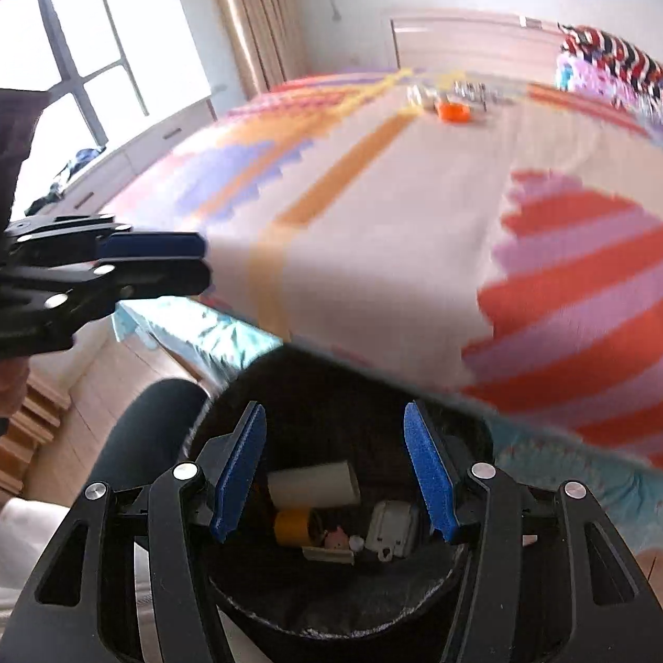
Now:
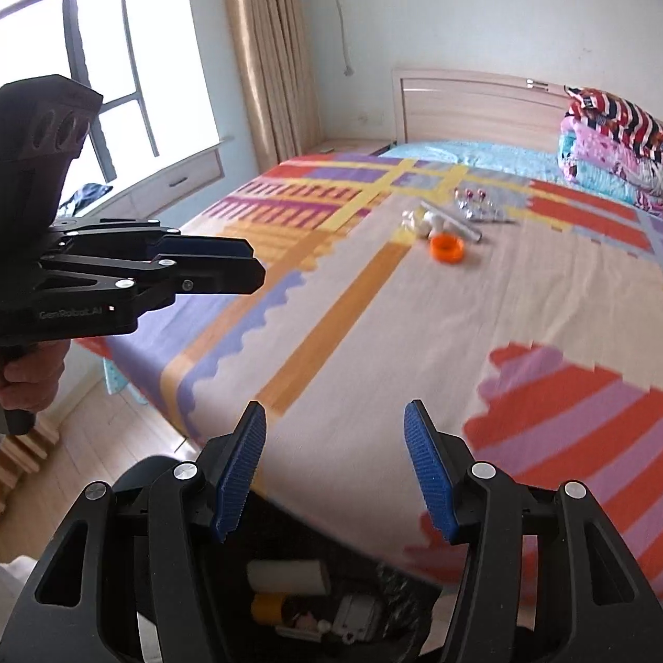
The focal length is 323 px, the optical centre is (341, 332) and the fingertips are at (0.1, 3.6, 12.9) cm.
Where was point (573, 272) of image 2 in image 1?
[577, 136]
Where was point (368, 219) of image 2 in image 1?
[373, 103]
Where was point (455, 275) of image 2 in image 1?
[464, 131]
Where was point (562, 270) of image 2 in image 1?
[566, 133]
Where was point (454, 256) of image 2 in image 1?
[462, 117]
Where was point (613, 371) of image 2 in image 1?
[632, 200]
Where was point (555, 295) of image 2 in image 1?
[564, 147]
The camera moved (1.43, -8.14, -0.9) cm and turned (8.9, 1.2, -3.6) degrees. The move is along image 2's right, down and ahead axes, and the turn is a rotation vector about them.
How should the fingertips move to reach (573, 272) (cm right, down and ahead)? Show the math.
Same point in image 1: (577, 136)
Lens distortion: too large to triangulate
Estimated depth ~ 23.6 cm
Right of the camera ~ 21.3 cm
Down from the camera ~ -5.5 cm
From the fingertips = (right, down, depth) - fingertips = (21.3, -5.5, 23.6) - (0.1, 3.6, 12.9) = (21.2, -9.1, 10.7) cm
Is that point where the fingertips would close? no
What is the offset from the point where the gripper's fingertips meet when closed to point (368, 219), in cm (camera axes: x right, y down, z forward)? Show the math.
Same point in image 1: (373, 103)
Lens distortion: too large to triangulate
Estimated depth ~ 34.2 cm
Right of the camera ~ 3.0 cm
Down from the camera ~ -12.6 cm
From the fingertips = (right, down, depth) - fingertips = (3.0, -12.6, 34.2) - (0.1, 3.6, 12.9) = (2.9, -16.2, 21.3) cm
Is that point where the fingertips would close? no
